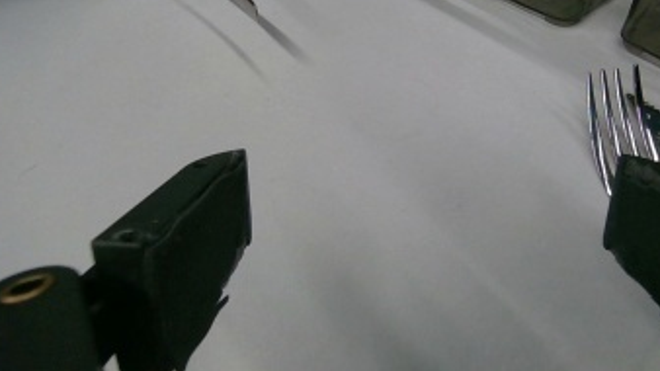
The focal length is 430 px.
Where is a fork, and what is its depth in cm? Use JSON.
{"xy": [621, 143], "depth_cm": 16.2}
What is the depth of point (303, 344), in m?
0.128
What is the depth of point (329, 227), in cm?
15.4
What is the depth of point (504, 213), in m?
0.149
